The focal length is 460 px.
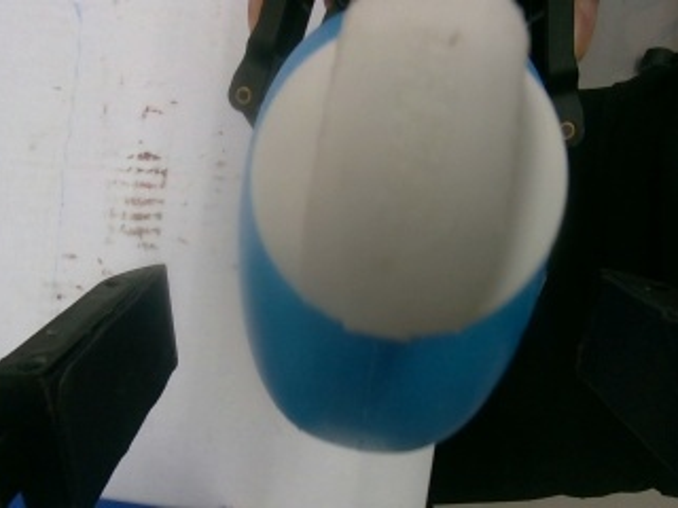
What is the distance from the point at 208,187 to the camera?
13.19 inches

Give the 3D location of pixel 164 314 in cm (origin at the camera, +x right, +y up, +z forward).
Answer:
(-3.5, -1.2, 9.1)

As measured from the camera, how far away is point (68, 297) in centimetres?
33.7

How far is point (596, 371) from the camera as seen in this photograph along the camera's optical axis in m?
0.088

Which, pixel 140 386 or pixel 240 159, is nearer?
pixel 140 386

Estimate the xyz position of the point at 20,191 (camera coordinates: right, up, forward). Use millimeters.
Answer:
(-240, 47, 335)

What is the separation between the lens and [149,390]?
86 millimetres

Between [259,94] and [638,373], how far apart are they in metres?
0.118

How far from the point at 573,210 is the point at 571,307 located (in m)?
0.081

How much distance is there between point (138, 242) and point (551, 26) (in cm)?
30.0

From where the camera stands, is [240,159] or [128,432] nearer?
[128,432]

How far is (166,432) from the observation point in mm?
340

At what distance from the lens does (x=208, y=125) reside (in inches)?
13.14

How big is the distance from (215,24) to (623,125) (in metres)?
0.329

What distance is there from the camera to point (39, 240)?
336 mm

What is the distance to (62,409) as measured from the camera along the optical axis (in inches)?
2.36

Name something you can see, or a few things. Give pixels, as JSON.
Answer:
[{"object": "white cap", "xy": [409, 159]}]
